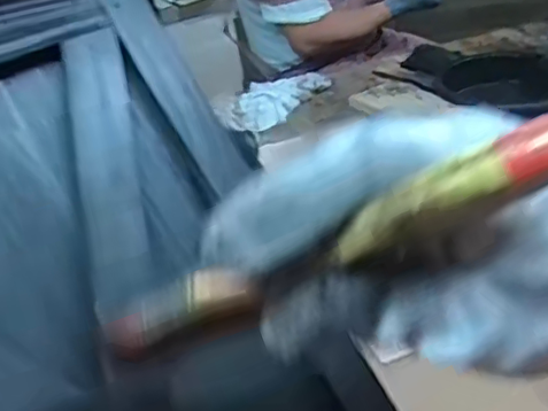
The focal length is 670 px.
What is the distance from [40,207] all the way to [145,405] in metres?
0.093

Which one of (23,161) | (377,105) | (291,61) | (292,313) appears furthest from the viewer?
(291,61)

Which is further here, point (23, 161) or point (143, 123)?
point (143, 123)

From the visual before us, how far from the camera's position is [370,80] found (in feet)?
4.151

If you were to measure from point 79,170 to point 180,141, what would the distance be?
51 mm

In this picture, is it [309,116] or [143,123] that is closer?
[143,123]

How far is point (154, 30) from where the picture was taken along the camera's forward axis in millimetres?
332

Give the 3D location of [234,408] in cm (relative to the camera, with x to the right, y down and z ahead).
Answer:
(-1.6, 8.5, 28.2)

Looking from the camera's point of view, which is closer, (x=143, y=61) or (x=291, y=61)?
(x=143, y=61)

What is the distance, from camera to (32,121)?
298 mm

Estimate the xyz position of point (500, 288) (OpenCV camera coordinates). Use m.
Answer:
(0.059, 0.022, 0.173)

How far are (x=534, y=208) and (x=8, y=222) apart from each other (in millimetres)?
205

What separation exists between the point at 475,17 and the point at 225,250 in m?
1.895

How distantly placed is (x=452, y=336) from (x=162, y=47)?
8.49 inches

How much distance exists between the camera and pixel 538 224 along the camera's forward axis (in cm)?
17.0

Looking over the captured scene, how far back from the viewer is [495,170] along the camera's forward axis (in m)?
0.137

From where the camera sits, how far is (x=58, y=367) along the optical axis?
26.2cm

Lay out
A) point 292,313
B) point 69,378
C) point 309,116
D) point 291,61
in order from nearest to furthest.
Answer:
1. point 292,313
2. point 69,378
3. point 309,116
4. point 291,61

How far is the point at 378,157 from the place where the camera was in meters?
0.162

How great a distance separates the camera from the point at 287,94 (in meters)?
1.196

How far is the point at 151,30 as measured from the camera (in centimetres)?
33.0

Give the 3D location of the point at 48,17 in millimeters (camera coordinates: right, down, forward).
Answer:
(-102, -85, 309)

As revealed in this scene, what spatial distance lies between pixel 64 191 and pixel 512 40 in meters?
1.226
